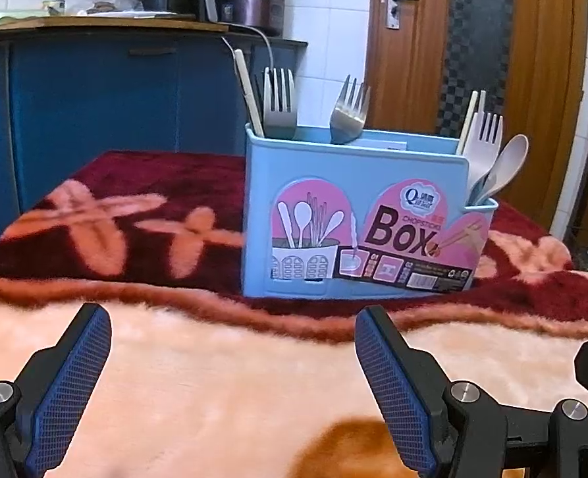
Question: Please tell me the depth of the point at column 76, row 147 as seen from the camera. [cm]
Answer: 70.4 centimetres.

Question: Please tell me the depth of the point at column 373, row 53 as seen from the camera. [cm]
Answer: 137.6 centimetres.

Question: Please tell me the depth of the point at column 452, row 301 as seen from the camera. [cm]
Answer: 28.8 centimetres.

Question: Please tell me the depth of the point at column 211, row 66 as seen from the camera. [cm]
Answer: 103.5 centimetres.

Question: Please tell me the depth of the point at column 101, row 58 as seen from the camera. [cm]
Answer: 68.3 centimetres.

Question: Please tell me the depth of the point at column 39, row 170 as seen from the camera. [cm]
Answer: 63.6 centimetres.

